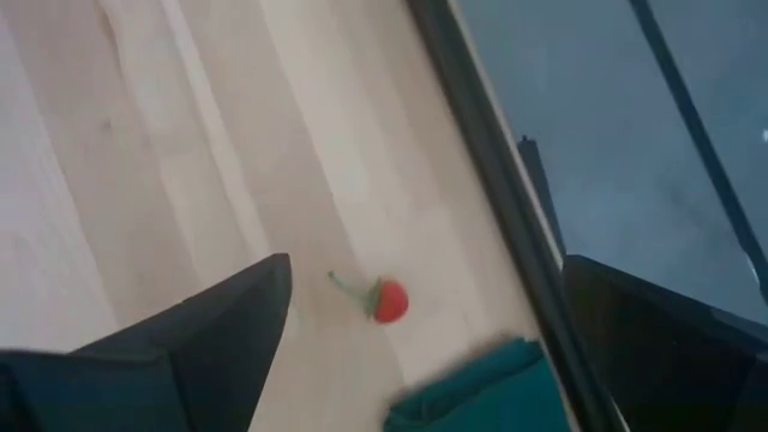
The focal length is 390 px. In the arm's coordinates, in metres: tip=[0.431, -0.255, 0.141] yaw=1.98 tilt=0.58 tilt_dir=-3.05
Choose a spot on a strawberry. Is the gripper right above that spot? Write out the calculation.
Strawberry: at (385, 299)
Where the gripper would land: (353, 287)
Gap right in the picture ≈ 0.017 m
Gap up in the picture ≈ -0.008 m
Picture right, in the arm's axes = (cos(yaw), sin(yaw)) = (cos(1.98), sin(1.98)) = (-0.398, 0.917)
Picture up, in the arm's axes = (-sin(yaw), cos(yaw)) = (-0.917, -0.398)
Move = gap right × picture right + gap up × picture up = 0.017 × (-0.398, 0.917) + (-0.008) × (-0.917, -0.398) = (0.001, 0.019) m
New position = tip + move = (0.431, -0.255) + (0.001, 0.019) = (0.432, -0.236) m
Length of the move = √(0.001² + 0.019²) = 0.019 m
Lined up (within 0.02 m)? 0.019 < 0.02, so yes
